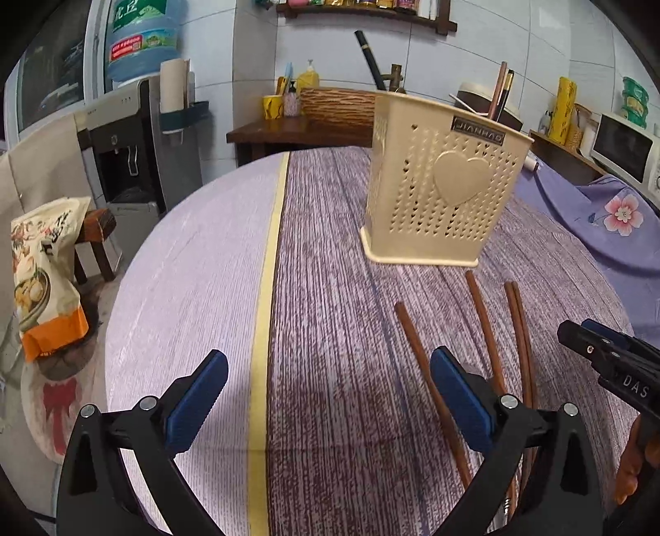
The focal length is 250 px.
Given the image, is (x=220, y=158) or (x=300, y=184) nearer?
(x=300, y=184)

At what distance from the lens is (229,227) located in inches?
10.54

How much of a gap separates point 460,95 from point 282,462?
1168 mm

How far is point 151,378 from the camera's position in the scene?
136mm

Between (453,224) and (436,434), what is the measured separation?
0.580ft

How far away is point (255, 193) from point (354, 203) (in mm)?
136

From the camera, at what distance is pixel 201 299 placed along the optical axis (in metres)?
0.19

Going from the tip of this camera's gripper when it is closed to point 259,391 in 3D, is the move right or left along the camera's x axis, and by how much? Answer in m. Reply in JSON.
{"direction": "left", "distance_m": 0.044}

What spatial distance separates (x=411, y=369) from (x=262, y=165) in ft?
1.31

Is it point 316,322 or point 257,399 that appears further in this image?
point 316,322

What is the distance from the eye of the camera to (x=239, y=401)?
137 mm

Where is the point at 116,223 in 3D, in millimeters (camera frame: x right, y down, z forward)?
(-358, -90, 304)

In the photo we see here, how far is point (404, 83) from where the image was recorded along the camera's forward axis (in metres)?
0.84

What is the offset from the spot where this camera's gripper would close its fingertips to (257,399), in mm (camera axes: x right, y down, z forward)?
(-44, 41, 9)

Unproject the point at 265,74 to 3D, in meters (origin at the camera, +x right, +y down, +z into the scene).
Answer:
(-0.269, -0.854, 0.782)

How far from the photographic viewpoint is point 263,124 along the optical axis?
0.78 metres

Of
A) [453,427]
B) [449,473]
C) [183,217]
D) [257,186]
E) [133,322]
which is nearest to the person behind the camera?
[449,473]

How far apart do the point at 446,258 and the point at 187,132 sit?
2.949 ft

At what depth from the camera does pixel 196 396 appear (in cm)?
7.7

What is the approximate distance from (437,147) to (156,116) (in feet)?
2.53

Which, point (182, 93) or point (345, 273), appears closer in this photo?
point (345, 273)

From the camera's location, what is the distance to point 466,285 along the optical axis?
226 millimetres

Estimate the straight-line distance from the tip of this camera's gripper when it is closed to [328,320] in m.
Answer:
0.06

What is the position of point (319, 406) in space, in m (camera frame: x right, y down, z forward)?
(-0.006, 0.078, 0.140)

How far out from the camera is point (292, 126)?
0.75 meters

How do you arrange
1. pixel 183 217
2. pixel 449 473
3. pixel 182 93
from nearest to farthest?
pixel 449 473
pixel 183 217
pixel 182 93

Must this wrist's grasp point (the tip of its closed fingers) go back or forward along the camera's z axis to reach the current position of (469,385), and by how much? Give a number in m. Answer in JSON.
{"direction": "back", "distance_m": 0.055}
